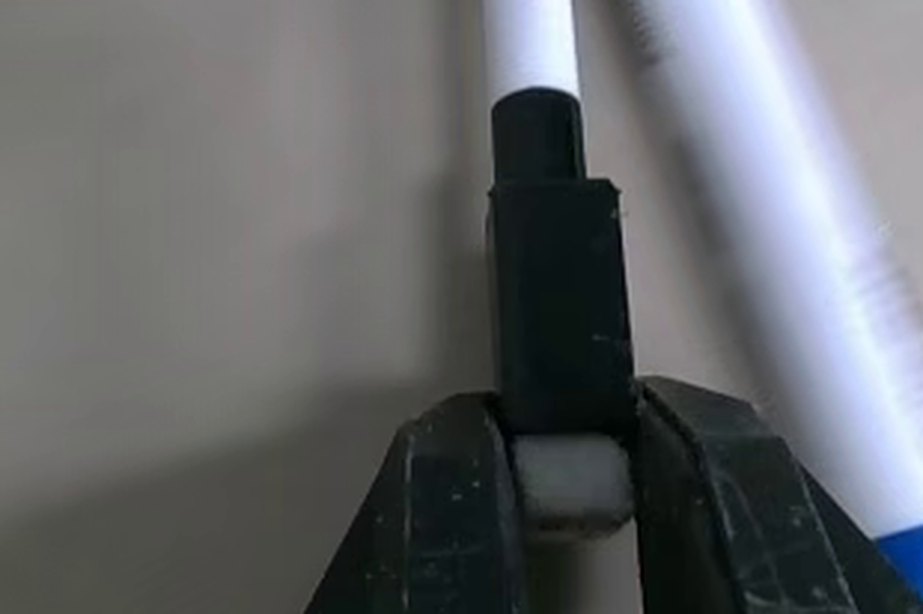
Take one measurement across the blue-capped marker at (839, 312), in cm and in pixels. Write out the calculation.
Real size: about 1.6 cm
Edges: (748, 353), (903, 284)
Size in the image = sqrt((903 - 748)^2 + (353 - 284)^2) = 170 px
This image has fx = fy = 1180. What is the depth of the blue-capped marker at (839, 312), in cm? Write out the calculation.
Distance from the camera = focal length * real size / size in the image = 1180 * 1.6 / 170 = 11.1 cm
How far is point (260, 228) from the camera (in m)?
0.116
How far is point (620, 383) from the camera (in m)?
0.096
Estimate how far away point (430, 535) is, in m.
0.075
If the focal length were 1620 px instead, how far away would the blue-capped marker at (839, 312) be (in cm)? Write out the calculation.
Distance from the camera = focal length * real size / size in the image = 1620 * 1.6 / 170 = 15.2 cm
